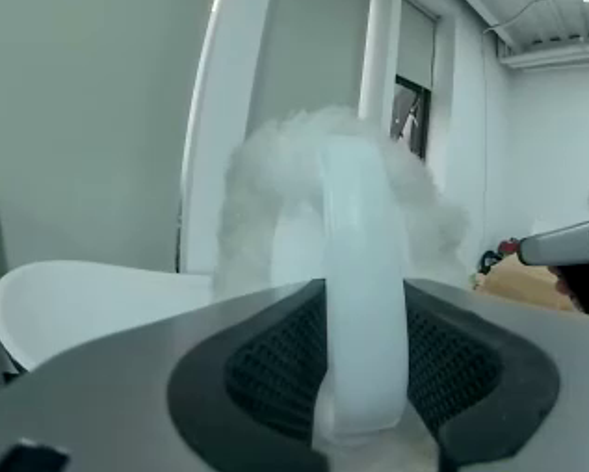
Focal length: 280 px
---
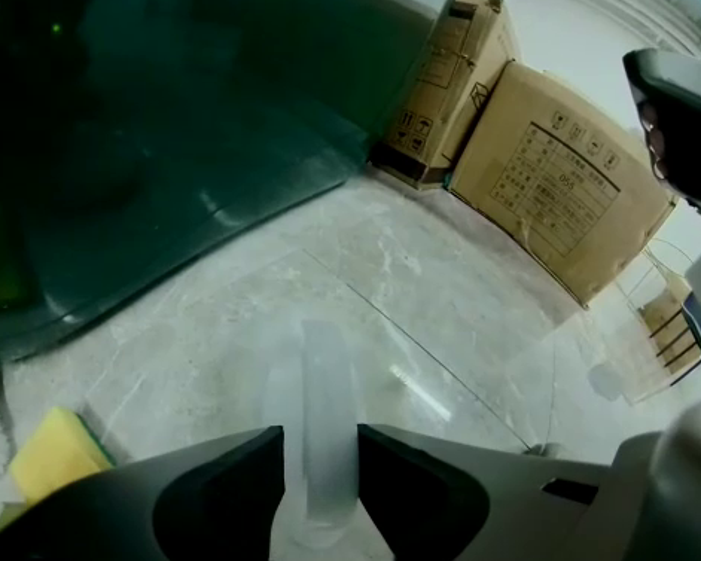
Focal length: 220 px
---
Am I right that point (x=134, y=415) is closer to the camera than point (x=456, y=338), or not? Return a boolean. True
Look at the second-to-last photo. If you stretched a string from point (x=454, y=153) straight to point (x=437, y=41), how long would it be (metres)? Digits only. 1.05
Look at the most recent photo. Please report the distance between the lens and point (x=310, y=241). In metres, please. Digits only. 0.30
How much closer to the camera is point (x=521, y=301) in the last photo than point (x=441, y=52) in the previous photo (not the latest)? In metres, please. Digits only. 1.45
